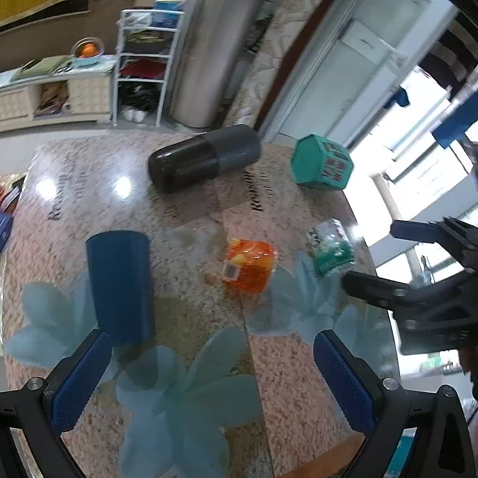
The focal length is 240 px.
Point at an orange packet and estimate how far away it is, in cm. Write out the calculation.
Pixel: (249, 267)
Opposite edges: (241, 290), (256, 240)
Apparent size = √((256 - 241)² + (290 - 240)²) = 52 px
Physical size ≈ 6.3 cm
Distance from the camera = focal length · physical size / apparent size = 240 · 6.3 / 52 = 29.1 cm
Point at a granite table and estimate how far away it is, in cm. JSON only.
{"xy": [182, 221], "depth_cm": 34.0}
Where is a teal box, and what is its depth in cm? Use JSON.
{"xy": [322, 162], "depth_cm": 37.2}
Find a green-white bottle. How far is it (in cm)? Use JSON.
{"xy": [332, 249], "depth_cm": 33.4}
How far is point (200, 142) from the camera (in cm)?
31.6
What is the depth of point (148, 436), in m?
0.220
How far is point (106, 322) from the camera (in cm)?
21.3
